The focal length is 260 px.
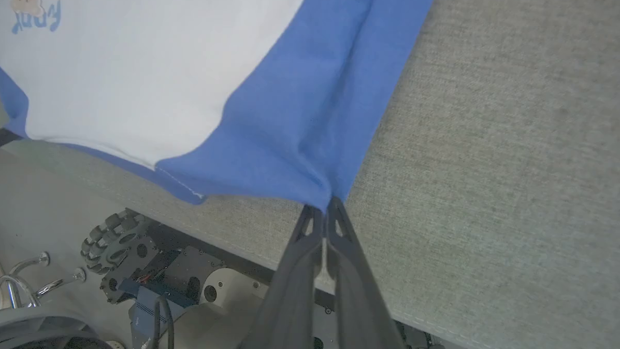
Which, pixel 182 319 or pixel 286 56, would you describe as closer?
pixel 286 56

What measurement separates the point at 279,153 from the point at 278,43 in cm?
5.0

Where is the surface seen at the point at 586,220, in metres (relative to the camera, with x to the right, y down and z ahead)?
(0.109, 0.018, 0.094)

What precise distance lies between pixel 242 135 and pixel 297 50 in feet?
0.154

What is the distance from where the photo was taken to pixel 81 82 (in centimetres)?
16.0

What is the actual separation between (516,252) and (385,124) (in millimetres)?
77

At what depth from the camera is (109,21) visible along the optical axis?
5.98 inches

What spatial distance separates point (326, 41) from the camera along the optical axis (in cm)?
11.2

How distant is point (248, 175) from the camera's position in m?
0.123

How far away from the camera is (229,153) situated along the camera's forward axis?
0.415 feet

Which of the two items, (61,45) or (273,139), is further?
(61,45)

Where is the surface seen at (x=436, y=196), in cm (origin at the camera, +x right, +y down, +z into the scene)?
(5.6, 1.0, 11.1)

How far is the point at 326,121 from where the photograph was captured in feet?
0.383

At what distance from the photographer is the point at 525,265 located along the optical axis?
10.1cm

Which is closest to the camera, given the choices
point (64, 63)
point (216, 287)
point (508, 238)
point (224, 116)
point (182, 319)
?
point (508, 238)

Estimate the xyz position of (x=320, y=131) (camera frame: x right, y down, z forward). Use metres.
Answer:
(0.005, -0.019, 0.117)

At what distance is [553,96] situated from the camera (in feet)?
0.310

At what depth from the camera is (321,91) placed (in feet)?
0.368

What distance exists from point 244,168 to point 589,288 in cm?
15.6

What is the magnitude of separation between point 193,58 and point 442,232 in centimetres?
14.9

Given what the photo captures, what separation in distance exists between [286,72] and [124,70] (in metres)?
0.106

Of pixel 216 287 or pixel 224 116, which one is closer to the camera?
pixel 224 116

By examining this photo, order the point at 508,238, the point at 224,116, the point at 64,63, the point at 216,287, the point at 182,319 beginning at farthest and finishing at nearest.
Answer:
1. the point at 216,287
2. the point at 182,319
3. the point at 64,63
4. the point at 224,116
5. the point at 508,238
